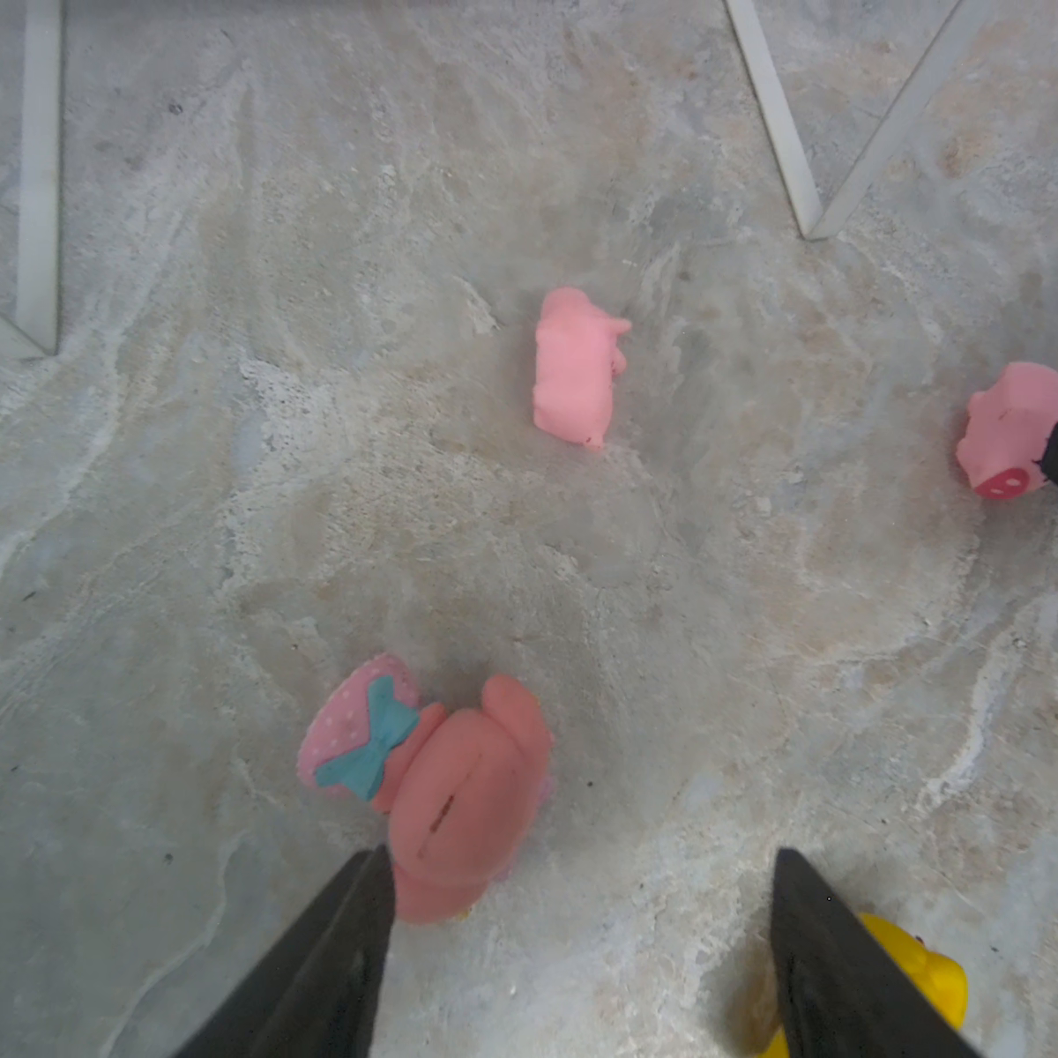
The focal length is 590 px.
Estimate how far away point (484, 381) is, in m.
0.209
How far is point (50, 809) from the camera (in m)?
0.165
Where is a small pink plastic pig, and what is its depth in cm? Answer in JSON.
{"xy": [1023, 406], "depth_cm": 19.6}
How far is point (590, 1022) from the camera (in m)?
0.165
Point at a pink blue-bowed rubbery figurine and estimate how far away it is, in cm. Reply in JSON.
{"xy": [452, 773], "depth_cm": 14.2}
